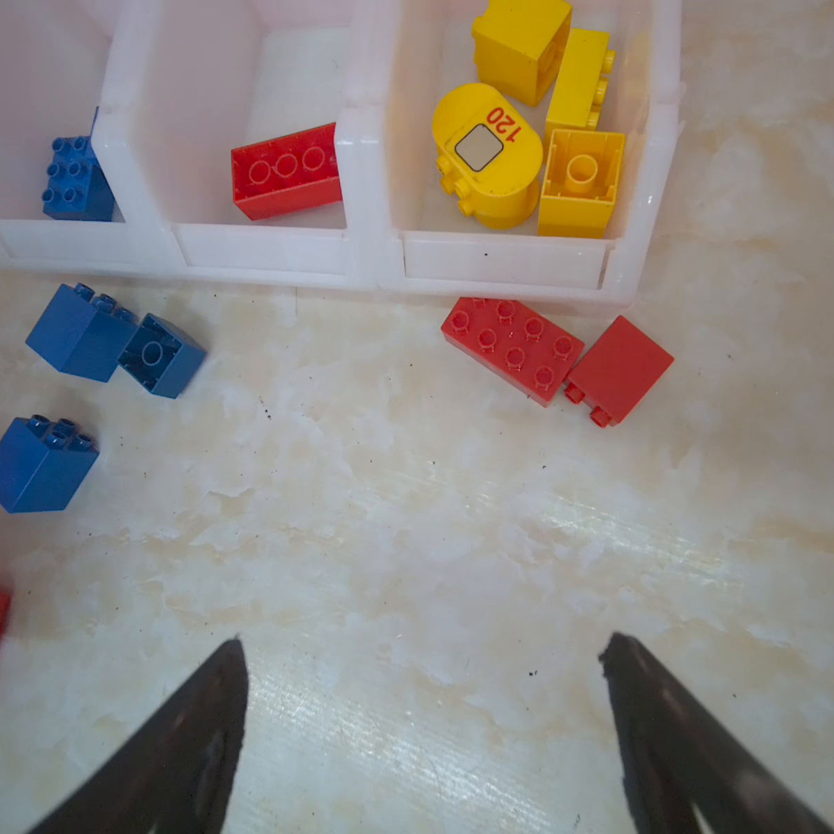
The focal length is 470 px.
Give the along-axis distance from the fingertip plane to the yellow brick at <519, 33>. (Unit: millimeters)
=> Around 222 millimetres
How far vertically does the yellow brick at <519, 33> sit from the gripper's forward line, in the gripper's own frame, in millimeters?
=> 139 millimetres up
Does the blue brick at <37, 467> sit on the left-hand side of the gripper in this picture? Return a boolean.
=> True
